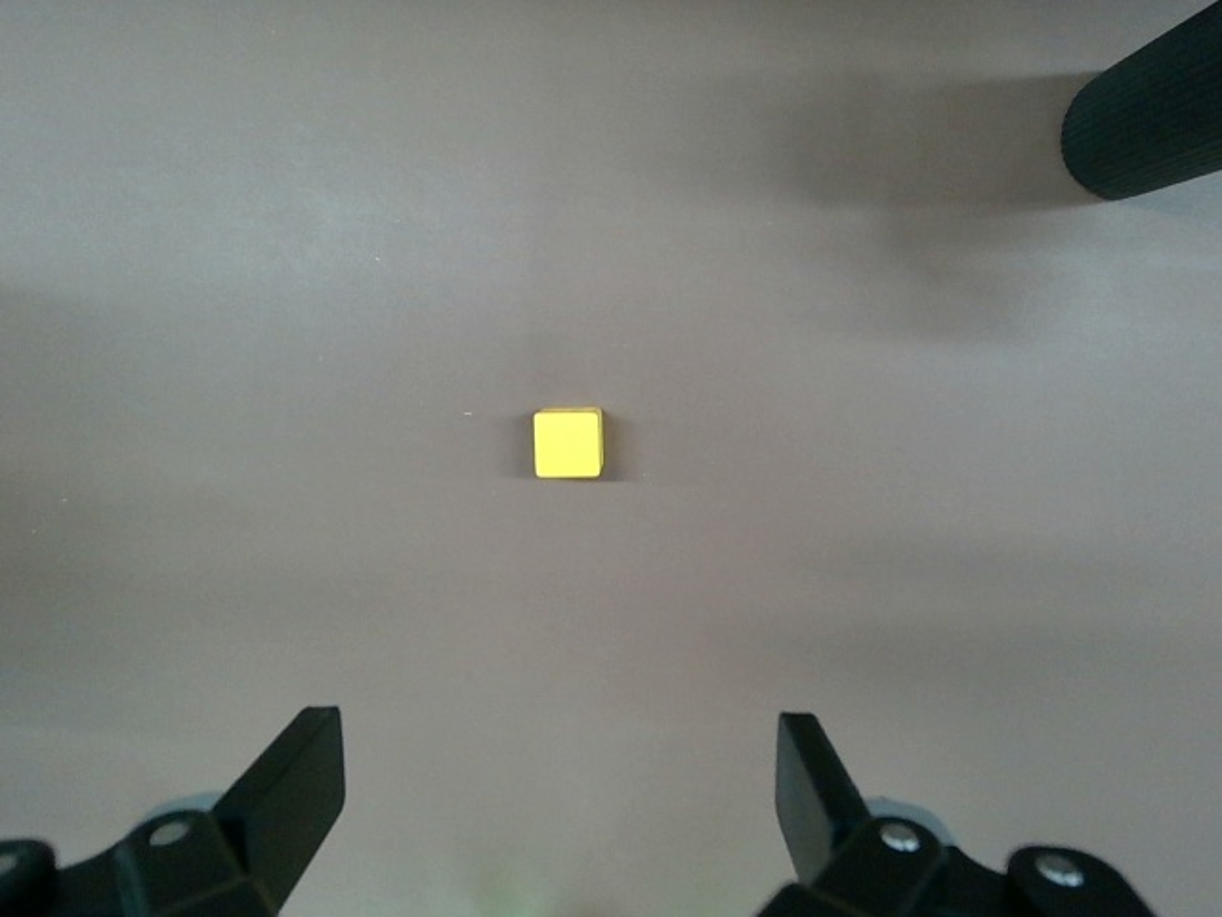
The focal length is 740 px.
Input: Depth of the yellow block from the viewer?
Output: about 0.565 m
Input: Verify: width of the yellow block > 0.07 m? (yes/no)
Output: no
